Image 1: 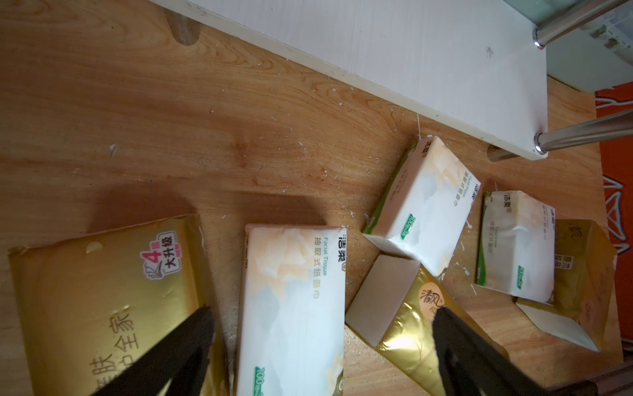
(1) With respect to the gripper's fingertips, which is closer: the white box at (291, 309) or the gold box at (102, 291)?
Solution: white box
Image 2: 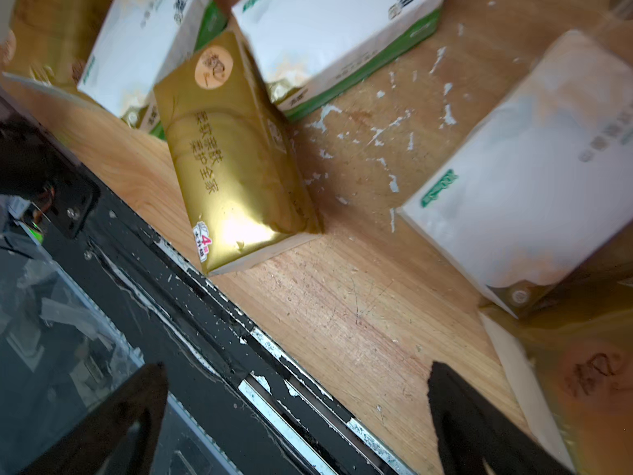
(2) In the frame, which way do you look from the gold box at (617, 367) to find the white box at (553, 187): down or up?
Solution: up
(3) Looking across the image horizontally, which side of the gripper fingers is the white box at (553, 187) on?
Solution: right
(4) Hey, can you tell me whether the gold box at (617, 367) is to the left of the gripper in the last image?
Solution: no
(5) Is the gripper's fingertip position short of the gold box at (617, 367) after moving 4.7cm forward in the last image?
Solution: no
